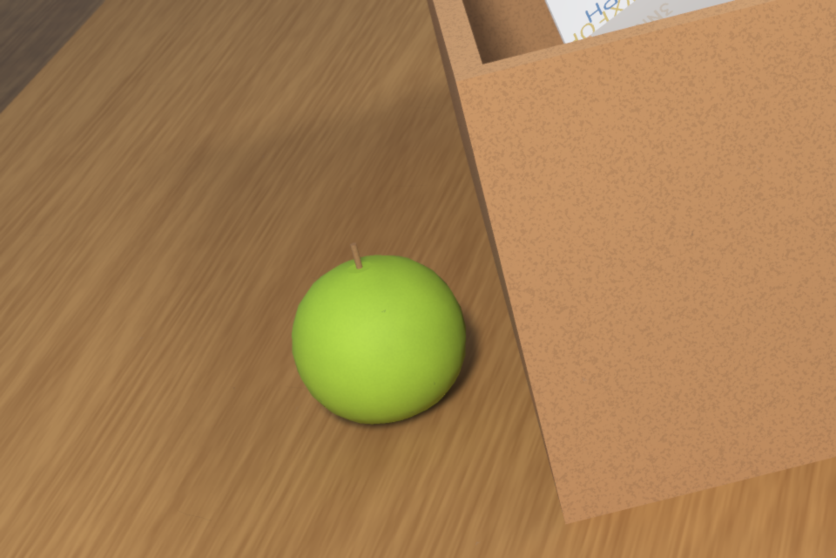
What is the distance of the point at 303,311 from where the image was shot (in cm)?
97.3

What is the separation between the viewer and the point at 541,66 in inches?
32.22

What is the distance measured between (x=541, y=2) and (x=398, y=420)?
1.022 ft

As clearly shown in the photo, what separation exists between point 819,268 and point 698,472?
0.281 feet

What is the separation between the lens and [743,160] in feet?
2.746

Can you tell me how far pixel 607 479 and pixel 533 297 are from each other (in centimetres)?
7.5

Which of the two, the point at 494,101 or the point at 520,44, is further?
the point at 520,44

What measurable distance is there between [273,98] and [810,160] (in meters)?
0.575

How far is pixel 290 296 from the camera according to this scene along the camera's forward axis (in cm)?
112.3

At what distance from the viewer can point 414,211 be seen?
1.179 meters

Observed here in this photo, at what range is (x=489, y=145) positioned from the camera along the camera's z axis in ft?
2.716

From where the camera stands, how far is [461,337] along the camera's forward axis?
974mm

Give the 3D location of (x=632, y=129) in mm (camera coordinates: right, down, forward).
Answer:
(71, -49, 829)

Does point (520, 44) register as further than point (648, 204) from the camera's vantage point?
Yes

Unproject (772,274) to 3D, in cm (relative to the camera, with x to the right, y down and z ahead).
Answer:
(12.1, -0.2, 85.4)

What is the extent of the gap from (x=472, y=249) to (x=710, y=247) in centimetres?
28.4

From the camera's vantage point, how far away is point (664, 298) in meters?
0.855

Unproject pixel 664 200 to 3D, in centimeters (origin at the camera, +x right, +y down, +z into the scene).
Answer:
(8.2, -2.6, 84.0)

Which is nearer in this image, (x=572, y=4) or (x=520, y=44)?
(x=572, y=4)

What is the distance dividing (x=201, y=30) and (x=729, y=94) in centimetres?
73.2

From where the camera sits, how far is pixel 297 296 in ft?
3.683
